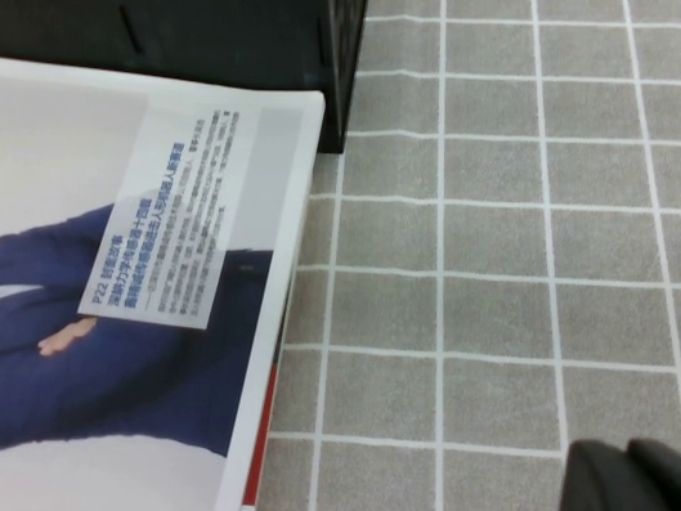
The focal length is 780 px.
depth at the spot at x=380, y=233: 370 mm.
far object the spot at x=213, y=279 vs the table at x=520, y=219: The table at x=520, y=219.
